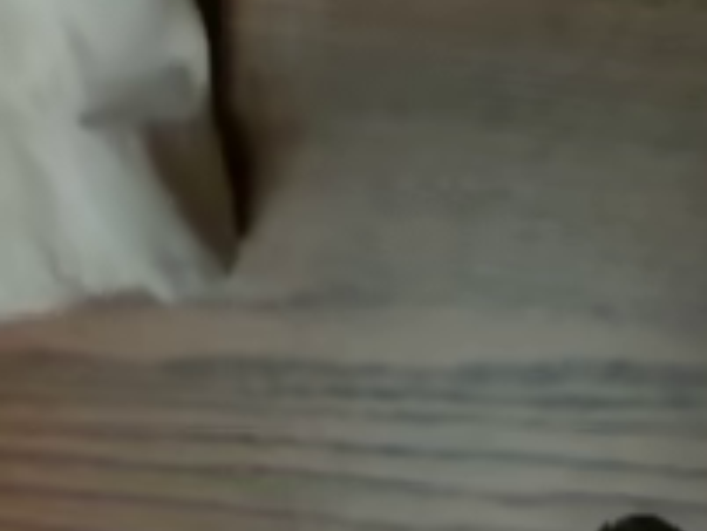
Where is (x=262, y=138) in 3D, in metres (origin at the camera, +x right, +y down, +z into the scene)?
(-0.015, -0.020, 0.180)

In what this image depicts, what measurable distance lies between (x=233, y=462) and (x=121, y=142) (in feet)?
0.220

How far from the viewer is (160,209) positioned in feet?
0.602

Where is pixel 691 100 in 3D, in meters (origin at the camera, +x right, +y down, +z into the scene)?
(0.047, -0.024, 0.165)

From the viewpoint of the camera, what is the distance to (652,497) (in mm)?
198

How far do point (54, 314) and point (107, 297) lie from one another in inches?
0.47

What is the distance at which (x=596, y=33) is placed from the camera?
0.535 ft

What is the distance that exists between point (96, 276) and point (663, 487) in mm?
100

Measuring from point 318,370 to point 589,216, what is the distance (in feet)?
0.176

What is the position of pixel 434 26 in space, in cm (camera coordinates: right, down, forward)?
(1.1, -3.5, 16.7)

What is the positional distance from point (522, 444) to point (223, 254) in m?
0.059

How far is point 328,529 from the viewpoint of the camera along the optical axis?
216 millimetres

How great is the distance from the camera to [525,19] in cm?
16.4

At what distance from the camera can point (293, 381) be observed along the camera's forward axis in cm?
20.1

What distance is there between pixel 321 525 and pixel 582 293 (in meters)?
0.068

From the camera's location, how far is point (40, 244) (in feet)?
0.640

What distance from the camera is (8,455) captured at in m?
0.224

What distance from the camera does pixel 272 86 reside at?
0.576 ft
